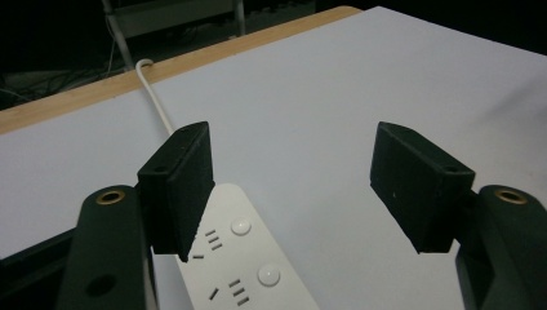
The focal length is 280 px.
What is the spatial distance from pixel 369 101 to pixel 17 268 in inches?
15.22

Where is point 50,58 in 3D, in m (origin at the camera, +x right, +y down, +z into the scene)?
(-1.221, -0.529, 1.523)

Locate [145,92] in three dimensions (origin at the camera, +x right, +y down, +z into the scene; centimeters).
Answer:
(-18.4, -9.0, 40.0)

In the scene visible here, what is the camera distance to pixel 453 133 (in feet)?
1.105

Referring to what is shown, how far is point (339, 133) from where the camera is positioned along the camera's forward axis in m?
0.336

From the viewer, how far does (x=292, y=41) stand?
1.725ft

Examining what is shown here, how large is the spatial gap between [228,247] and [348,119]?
230mm

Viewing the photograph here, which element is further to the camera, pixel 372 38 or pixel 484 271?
pixel 372 38

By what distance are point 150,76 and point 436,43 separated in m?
0.515

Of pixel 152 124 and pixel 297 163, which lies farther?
pixel 152 124

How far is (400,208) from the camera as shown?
0.092m

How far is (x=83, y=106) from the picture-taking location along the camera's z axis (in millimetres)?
385

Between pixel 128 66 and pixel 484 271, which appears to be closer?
pixel 484 271

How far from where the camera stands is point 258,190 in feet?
0.908

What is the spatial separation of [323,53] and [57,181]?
424 mm

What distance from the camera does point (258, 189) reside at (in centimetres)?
27.8

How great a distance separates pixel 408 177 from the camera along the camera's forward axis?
0.287ft

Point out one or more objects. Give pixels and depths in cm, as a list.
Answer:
- power strip [248, 274]: 18.9 cm
